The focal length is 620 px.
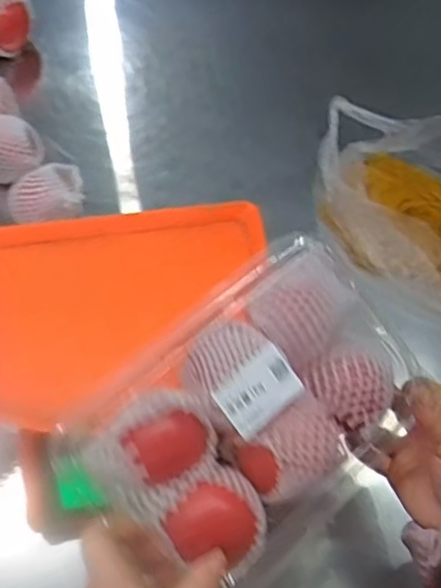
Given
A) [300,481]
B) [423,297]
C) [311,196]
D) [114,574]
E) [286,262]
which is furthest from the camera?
[311,196]

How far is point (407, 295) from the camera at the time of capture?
0.71 metres

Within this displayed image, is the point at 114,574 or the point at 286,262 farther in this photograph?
the point at 286,262

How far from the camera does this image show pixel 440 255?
2.330 feet

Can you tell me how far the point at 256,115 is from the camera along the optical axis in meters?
0.85

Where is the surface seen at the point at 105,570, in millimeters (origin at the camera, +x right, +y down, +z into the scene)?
(-71, 170, 363)

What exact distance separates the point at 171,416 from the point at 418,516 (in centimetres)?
21.5

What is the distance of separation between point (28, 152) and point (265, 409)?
1.581 feet

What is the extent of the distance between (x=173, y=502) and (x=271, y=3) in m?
0.84

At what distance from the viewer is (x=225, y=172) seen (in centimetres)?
83.6

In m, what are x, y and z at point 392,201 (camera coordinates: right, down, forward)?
(0.197, -0.103, 0.733)

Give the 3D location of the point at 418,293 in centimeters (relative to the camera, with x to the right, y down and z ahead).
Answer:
(22.3, 0.1, 70.1)

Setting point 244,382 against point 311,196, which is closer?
point 244,382

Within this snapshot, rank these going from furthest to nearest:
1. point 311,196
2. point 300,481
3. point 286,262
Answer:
point 311,196 → point 286,262 → point 300,481

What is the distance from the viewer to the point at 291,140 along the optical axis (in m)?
0.84

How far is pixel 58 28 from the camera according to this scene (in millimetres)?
1381

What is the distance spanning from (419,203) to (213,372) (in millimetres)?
408

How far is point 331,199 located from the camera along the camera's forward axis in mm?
746

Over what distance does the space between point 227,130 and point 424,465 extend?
1.705 feet

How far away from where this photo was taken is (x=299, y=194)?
0.81 meters

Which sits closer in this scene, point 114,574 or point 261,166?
point 114,574

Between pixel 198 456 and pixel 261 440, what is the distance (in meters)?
0.05

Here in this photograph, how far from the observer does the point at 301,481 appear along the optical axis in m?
0.42
